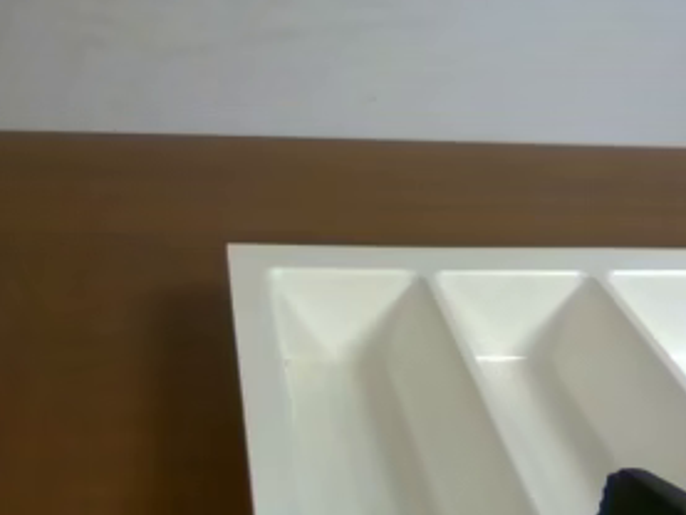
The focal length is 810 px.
Operator: From this vantage point, how far off is the surface at (419, 377)? Round it. Reply in plain English.
Robot: Around 14 inches.
Operator: farther from camera: the surface at (320, 184) or the surface at (578, 464)? Reply in plain English.
Robot: The surface at (320, 184) lies farther out.
Operator: Using depth, how far is the surface at (392, 506) from the surface at (320, 184)? Round it. Reply in plain English.
Robot: Somewhere around 11 inches.
Operator: Range to the surface at (117, 375)? Round it. Reply in plain English.
Robot: About 14 inches from the camera.
Operator: how far is the surface at (419, 377) from the surface at (221, 85) in real life
Round it. Reply in plain English.
Robot: Just about 12 inches.
Operator: In this photo, does the surface at (221, 85) lie less than 50 inches from the point the shot was taken from?
Robot: yes
